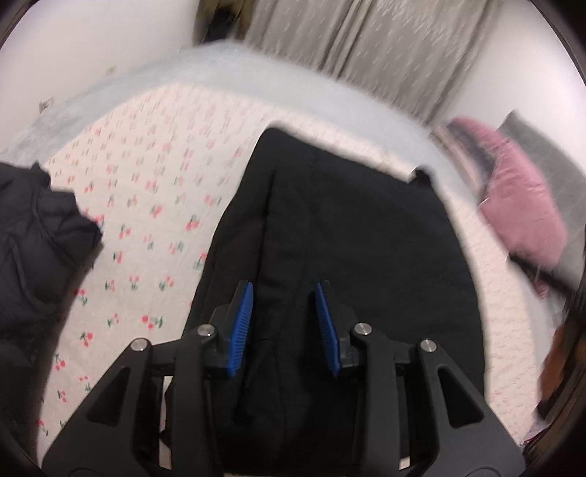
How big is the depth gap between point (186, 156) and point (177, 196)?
It's 2.0 inches farther away.
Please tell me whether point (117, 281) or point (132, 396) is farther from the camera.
Point (117, 281) lies farther out.
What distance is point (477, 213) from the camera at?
I'd say 27.9 inches.
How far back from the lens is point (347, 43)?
68.7 inches from the camera.
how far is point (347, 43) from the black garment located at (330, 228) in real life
My estimate is 104.3 inches.
